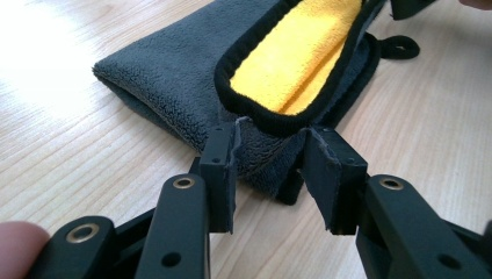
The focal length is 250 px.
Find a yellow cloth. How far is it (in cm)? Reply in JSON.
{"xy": [281, 76], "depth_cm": 14.3}
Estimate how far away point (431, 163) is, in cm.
16.7
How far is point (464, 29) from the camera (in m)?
0.28
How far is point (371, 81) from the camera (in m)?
0.21
